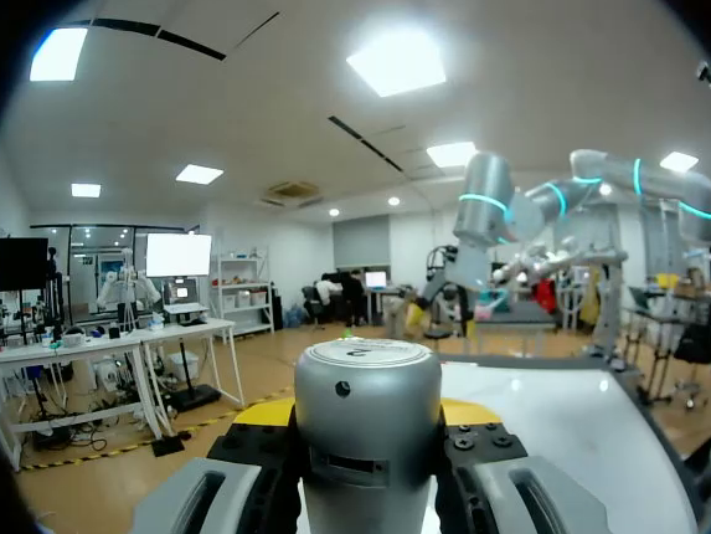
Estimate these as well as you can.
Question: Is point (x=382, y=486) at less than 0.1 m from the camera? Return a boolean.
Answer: True

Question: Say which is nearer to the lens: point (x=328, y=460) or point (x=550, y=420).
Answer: point (x=328, y=460)

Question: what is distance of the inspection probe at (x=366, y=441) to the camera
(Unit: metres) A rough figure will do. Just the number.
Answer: 0.06

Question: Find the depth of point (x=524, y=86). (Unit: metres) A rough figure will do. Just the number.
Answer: 1.54

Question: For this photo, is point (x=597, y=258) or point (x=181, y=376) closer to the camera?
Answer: point (x=597, y=258)

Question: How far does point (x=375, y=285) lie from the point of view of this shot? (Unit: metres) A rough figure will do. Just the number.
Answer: 5.29

